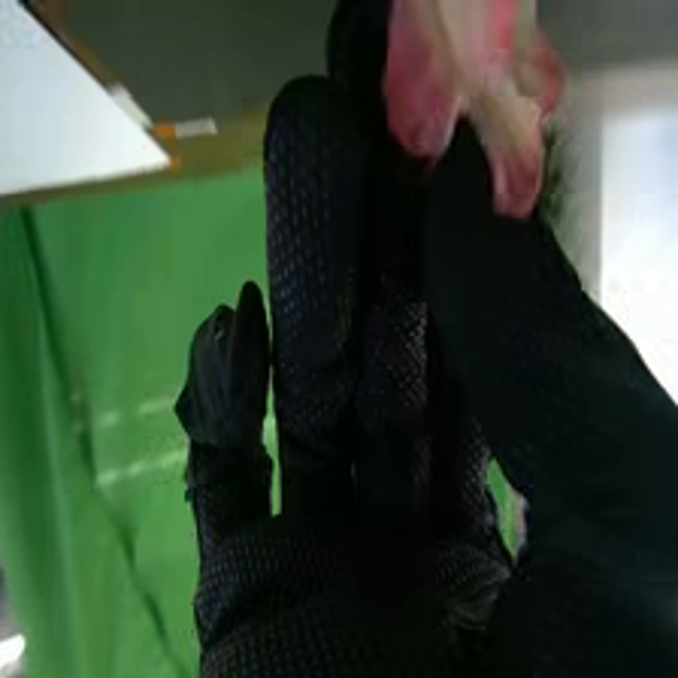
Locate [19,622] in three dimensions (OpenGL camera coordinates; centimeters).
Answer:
(-101.3, -50.4, -107.0)

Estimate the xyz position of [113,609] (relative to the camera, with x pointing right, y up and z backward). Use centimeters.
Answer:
(-79.4, -53.4, -117.6)

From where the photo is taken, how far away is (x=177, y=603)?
1.242 metres

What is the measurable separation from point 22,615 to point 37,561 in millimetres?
101

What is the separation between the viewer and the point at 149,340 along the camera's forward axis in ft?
3.735

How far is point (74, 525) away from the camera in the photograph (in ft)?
3.652

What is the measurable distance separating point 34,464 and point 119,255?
44.6cm

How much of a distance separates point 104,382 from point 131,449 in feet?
0.493

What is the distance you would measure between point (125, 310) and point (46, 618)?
2.025 feet

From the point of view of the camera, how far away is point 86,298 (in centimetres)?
108.5

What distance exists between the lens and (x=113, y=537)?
3.789 ft

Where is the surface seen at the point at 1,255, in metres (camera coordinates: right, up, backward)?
(-1.022, 0.137, -1.020)

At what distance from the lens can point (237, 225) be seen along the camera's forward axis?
3.882ft

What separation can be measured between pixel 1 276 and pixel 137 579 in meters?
0.679

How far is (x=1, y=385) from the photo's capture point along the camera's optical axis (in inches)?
40.19

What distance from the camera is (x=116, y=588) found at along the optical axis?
117.3 centimetres

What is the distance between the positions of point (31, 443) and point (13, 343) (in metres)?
0.180

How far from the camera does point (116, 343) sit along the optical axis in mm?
1112
